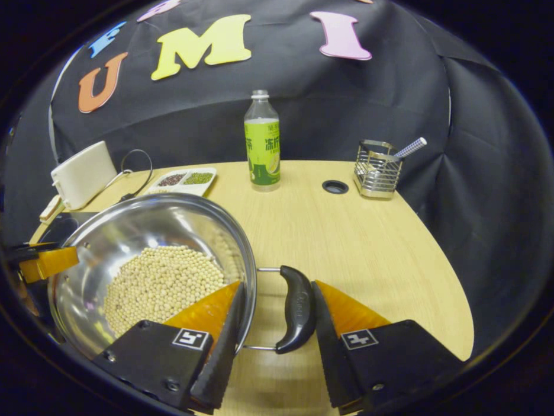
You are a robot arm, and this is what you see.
Prompt: Say the depth of pixel (225,74).
Response: That's 44.0 centimetres.

Prompt: how far away is the wooden table @ (344,243) from the camera in this shot
Response: Its depth is about 24.8 centimetres.

Prompt: please estimate depth for pixel (144,297)
Response: Somewhere near 15.9 centimetres.

Prompt: Can you tell how far pixel (237,131) is from the camera?
Response: About 55.9 centimetres from the camera.

